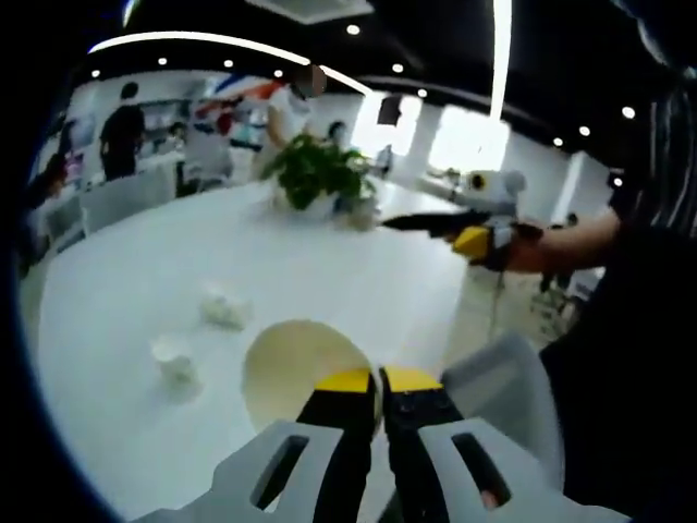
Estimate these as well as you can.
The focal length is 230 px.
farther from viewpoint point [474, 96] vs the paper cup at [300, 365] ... Point [474, 96]
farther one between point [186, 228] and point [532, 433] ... Point [186, 228]
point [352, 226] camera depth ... 85.8 cm
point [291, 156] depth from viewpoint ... 65.5 cm
